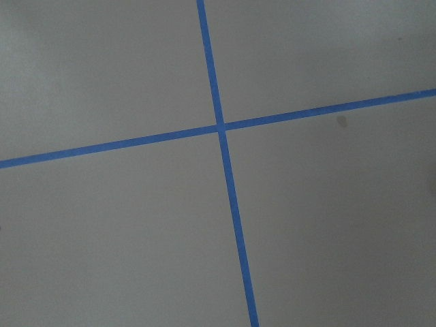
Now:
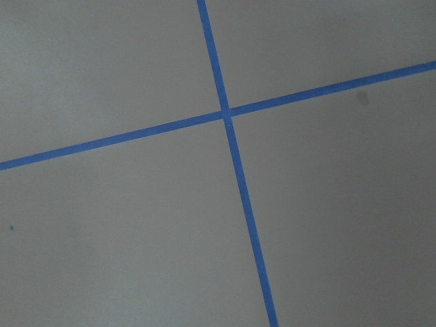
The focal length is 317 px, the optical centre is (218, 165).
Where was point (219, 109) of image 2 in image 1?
[215, 123]
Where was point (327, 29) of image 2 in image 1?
[313, 60]
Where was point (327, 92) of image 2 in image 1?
[311, 114]
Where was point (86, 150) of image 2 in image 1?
[85, 154]
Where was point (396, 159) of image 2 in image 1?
[370, 176]
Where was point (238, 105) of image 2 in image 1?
[232, 121]
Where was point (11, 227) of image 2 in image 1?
[0, 228]
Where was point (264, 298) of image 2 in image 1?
[249, 304]
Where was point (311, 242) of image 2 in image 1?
[294, 250]
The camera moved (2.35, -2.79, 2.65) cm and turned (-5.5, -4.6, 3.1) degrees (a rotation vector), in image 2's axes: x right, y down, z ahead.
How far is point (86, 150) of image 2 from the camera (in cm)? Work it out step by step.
Match in image 1: (85, 154)
Lens distortion: small
Corrected for the turn = (85, 154) rotated by (5.5, 4.6, -3.1) degrees = (112, 131)
Disparity in x = 112 - 86 = 26 px
Pixels from centre = 112 - 218 = -106 px
Depth = (focal length × move right - pixels from centre × move ahead) / disparity = (317 × 2.35 - (-106) × 2.65) / 26 = (744.95 - (-280.9)) / 26 = 1025.85 / 26 = 39.5 cm
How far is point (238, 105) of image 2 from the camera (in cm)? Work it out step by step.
Match in image 1: (232, 121)
Lens distortion: small
Corrected for the turn = (232, 121) rotated by (5.5, 4.6, -3.1) degrees = (255, 88)
Disparity in x = 255 - 238 = 17 px
Pixels from centre = 255 - 218 = 37 px
Depth = (focal length × move right - pixels from centre × move ahead) / disparity = (317 × 2.35 - 37 × 2.65) / 17 = (744.95 - 98.05) / 17 = 646.9 / 17 = 38.1 cm
